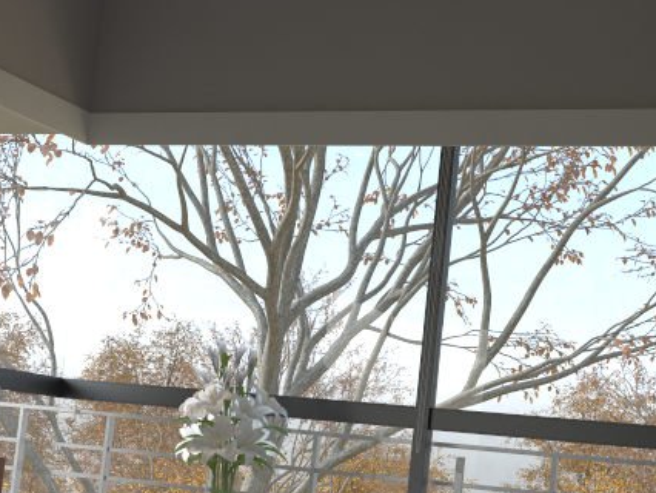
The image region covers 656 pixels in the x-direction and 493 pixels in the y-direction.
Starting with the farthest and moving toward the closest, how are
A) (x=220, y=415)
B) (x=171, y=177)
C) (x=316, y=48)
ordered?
1. (x=171, y=177)
2. (x=316, y=48)
3. (x=220, y=415)

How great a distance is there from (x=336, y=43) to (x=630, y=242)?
212 cm

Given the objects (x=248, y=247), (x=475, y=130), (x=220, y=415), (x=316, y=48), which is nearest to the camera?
(x=220, y=415)

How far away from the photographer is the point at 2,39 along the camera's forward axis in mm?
5976

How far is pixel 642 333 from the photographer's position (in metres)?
6.98

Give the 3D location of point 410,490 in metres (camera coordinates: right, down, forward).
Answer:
(0.34, 1.01, 5.57)

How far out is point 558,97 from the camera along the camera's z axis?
5617mm

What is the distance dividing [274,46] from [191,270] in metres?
2.64

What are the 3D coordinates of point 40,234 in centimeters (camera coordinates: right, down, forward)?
(-321, -12, 1550)

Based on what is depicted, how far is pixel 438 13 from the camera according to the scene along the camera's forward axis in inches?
233

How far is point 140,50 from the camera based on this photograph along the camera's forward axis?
652cm

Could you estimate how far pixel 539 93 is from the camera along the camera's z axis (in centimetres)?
566

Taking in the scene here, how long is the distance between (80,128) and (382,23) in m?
1.52

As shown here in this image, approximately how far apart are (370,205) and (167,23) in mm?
2025

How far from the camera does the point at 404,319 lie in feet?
25.1

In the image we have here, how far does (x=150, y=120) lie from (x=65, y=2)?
645 mm

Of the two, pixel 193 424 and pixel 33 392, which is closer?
pixel 193 424

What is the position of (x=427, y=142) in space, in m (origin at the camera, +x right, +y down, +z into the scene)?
(0.42, -0.44, 5.81)

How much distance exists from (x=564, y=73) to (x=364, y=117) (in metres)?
0.89

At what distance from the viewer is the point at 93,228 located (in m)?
9.23

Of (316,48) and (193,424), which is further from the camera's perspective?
(316,48)

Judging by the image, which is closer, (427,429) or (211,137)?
(427,429)

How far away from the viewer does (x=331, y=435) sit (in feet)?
30.8
